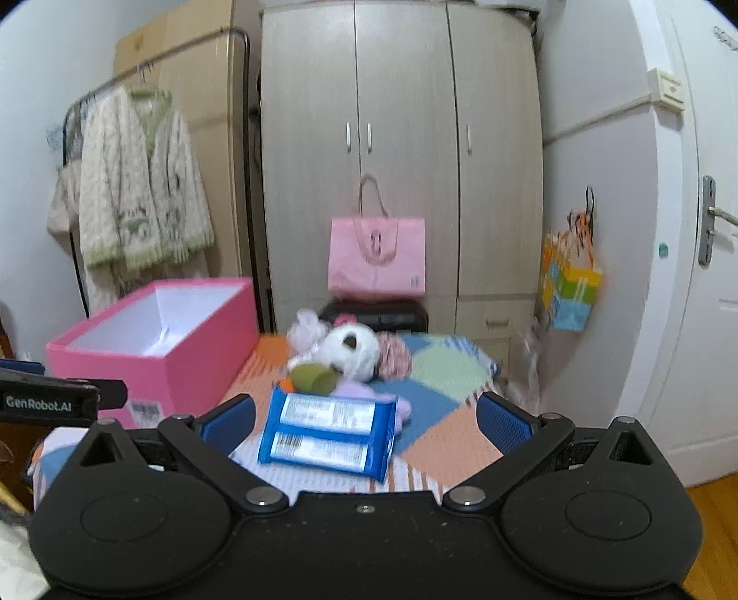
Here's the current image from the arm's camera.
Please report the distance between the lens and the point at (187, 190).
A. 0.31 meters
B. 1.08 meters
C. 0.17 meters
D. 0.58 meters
B
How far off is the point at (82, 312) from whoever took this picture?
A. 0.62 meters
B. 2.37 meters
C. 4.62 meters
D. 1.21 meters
D
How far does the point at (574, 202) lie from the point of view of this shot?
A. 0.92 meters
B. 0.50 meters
A
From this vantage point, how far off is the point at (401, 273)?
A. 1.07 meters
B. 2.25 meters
A
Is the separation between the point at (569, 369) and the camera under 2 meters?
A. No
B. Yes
B
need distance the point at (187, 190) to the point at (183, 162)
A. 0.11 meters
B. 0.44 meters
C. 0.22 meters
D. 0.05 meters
A
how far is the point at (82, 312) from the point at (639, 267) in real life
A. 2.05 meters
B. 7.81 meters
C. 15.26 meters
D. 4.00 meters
A
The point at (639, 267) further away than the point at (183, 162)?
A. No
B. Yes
A
